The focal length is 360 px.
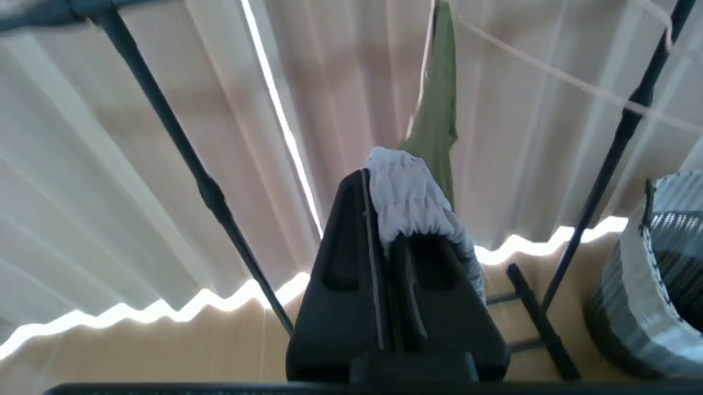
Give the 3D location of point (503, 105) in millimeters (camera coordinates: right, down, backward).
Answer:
(347, -203, -795)

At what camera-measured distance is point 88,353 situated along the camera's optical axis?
125.7 cm

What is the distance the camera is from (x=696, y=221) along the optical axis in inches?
36.36

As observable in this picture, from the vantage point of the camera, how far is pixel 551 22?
0.67 m

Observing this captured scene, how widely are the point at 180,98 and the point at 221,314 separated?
867mm

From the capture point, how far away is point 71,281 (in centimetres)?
110.1

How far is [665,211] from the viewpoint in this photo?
2.908 ft

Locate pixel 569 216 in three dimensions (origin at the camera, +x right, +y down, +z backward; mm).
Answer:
(692, 63, -1109)

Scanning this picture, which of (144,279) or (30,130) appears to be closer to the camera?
(30,130)

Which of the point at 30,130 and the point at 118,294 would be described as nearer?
the point at 30,130

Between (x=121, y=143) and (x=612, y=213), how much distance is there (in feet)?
4.55

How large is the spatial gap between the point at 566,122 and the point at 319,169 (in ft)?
1.97

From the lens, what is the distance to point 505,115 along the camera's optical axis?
2.675 ft

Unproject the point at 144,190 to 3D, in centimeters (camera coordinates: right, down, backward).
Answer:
(-49.5, -1.5, -86.4)

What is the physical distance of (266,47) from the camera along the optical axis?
2.114 feet

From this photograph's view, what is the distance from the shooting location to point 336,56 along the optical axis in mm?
666

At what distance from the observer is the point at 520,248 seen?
122.0cm

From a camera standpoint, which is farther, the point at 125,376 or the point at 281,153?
the point at 125,376

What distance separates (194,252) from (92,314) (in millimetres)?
551

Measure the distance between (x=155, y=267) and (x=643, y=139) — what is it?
1398 millimetres

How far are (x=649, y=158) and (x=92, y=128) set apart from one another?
1.34m
